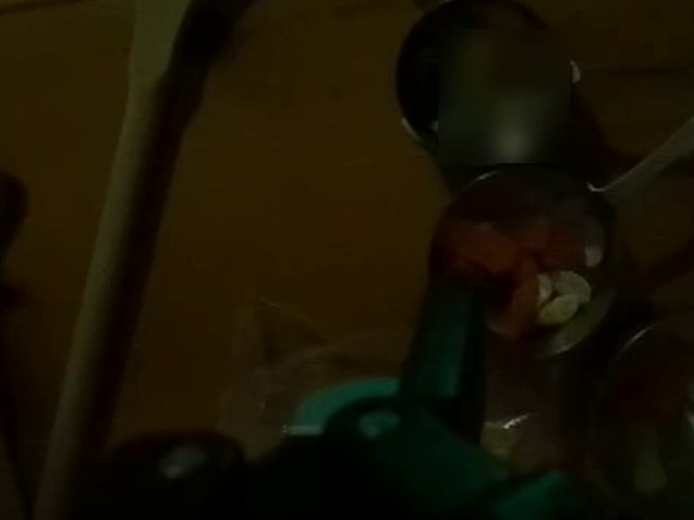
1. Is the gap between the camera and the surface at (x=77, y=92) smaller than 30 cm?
no
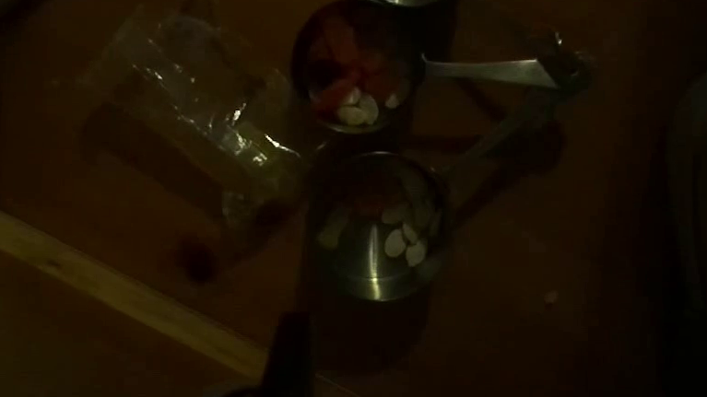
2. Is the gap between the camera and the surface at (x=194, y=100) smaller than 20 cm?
no
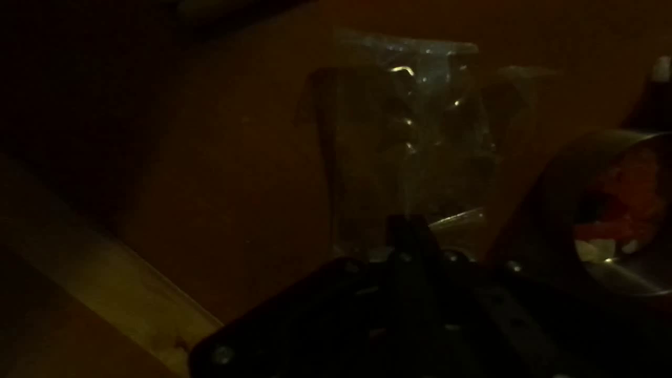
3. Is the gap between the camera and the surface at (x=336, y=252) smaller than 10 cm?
no
